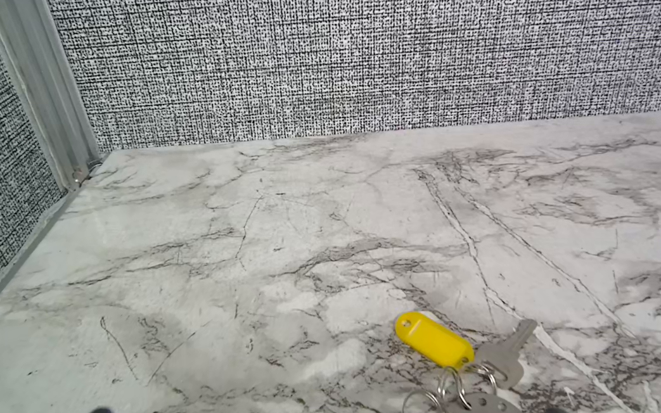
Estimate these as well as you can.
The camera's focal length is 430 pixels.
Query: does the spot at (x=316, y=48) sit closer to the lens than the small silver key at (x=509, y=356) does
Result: No
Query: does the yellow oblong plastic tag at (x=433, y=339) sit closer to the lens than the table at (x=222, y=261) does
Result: Yes
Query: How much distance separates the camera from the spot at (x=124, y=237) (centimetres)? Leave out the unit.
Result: 35.5
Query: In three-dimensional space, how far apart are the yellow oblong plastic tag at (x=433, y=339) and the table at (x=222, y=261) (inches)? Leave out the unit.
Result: 6.4
